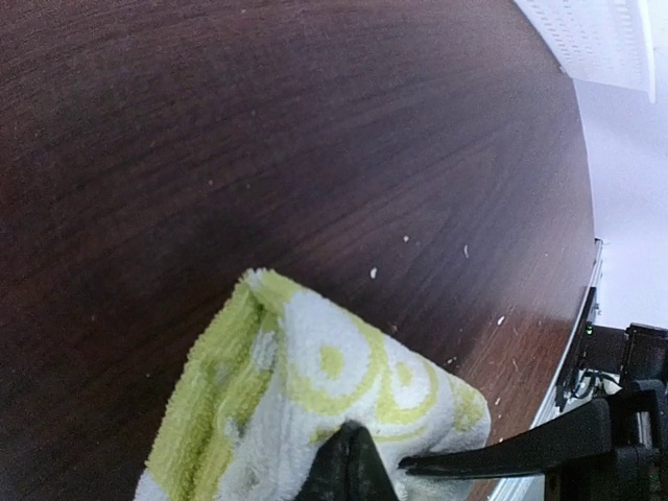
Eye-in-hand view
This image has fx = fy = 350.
Guess how far point (56,230) is from the lens. (Unit: m) -> 0.059
What depth does the camera see point (204,183) at in m? -> 0.082
Determine the distance from point (111,447) to point (64,183). (Unit: m) -> 0.065
Work out how far point (142,173) is from the camera's viewpoint. (Unit: m) -> 0.071
Is point (111,447) less than 0.03 m away from where the picture was taken? -> No.
For this image, determine the depth of point (64,183). (Unit: m) -> 0.059
Looking at this photo, what's the depth of point (212,90) in m? -> 0.080
